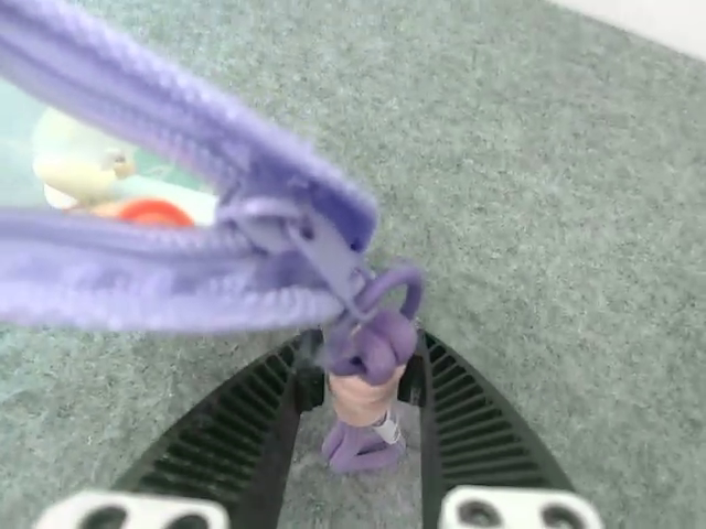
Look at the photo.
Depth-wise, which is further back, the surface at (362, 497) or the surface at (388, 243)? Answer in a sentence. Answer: It's the surface at (388, 243).
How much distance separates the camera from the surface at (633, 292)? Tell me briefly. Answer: Close to 252 mm.
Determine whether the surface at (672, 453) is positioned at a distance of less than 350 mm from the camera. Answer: Yes
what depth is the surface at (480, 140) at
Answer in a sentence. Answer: I'd say 299 mm.
